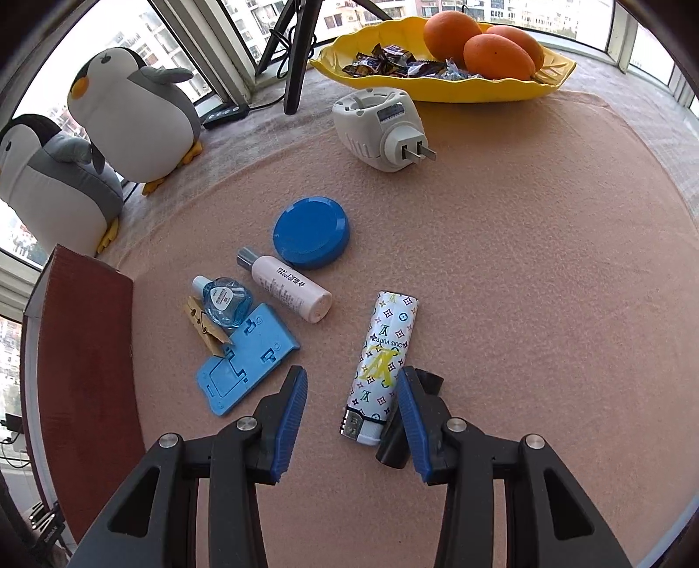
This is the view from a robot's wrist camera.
The real-world distance between the patterned lighter at (386, 349) and the blue lid at (310, 238) is approximately 8.1 cm.
The real-world distance between the blue plastic stand at (244, 362) and the black cylinder at (396, 445) is approximately 10.1 cm.
The real-world distance between the clothespin at (205, 326) and the small blue bottle at (222, 301) is approximately 2.1 cm.
The image puts the clothespin at (205, 326) at a depth of 15.9 cm.
A gripper closing on the white bottle at (285, 289) needs an opening of about 1.9 cm.
When the patterned lighter at (386, 349) and the blue lid at (310, 238) are compared by distance to the camera, the closer is the patterned lighter.
